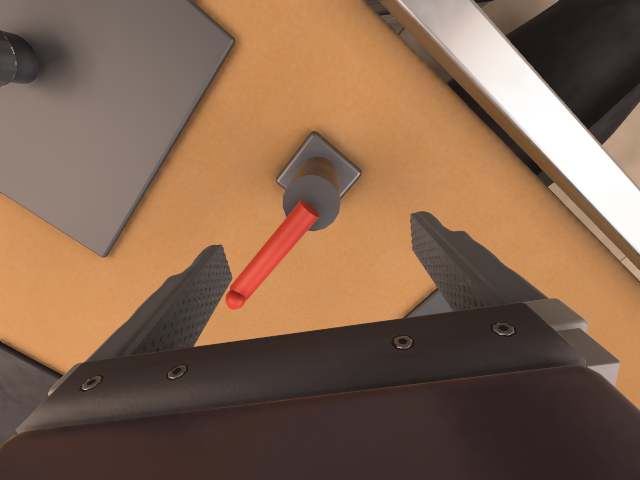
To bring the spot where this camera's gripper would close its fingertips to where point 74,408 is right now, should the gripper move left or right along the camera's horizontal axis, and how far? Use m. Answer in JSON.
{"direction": "left", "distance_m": 0.050}

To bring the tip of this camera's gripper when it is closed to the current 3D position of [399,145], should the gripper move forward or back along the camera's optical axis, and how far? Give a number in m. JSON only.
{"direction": "forward", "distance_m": 0.140}

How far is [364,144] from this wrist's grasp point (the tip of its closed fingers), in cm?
18.3

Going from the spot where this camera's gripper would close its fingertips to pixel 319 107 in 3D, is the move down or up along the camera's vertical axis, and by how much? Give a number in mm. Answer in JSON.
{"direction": "up", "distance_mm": 139}

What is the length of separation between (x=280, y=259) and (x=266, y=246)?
14 millimetres

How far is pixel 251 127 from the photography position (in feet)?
1.069

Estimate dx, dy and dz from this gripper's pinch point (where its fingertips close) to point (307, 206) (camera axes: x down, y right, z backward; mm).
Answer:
(-28, -7, -37)

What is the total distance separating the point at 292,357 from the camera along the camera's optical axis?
6.8 centimetres

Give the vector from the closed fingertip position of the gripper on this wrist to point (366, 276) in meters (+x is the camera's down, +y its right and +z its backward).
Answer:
(0.041, 0.059, -0.200)

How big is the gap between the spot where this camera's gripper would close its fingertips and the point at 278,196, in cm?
18.1

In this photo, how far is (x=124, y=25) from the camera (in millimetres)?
289

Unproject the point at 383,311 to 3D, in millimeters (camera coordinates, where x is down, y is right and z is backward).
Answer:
(93, 83, -404)

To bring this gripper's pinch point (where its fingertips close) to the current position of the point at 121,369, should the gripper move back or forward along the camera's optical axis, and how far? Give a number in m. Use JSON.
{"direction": "back", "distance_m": 0.111}

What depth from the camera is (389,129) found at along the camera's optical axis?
321mm

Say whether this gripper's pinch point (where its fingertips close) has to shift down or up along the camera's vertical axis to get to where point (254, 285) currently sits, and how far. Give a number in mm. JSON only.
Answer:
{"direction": "down", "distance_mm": 31}

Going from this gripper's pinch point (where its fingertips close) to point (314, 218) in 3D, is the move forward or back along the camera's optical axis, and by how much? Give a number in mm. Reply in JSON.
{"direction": "forward", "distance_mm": 34}

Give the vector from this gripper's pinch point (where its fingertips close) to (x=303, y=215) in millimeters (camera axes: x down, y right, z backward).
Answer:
(-21, -10, -31)

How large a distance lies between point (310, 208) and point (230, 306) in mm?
98

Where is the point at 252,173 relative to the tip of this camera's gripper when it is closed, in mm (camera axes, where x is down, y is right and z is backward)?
(-78, -73, -158)

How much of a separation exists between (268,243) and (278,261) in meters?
0.016
